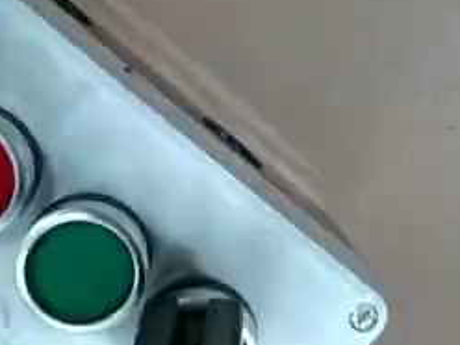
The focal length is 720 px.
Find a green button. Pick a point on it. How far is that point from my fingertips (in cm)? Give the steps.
Where the fingertips would meet: pixel (198, 330), depth ≈ 15.6 cm
Green button: pixel (80, 269), depth ≈ 15.7 cm
Ahead = object depth - fingertip depth = 15.7 - 15.6 = 0.1 cm
Right of the fingertips ≈ -2.6 cm
Down from the fingertips ≈ -1.3 cm
Distance = sqrt(ahead^2 + right^2 + down^2) = sqrt(0.1^2 + (-2.6)^2 + (-1.3)^2) = 2.9 cm
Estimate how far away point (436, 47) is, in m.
0.236
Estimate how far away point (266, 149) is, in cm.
23.8
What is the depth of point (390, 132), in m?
0.239
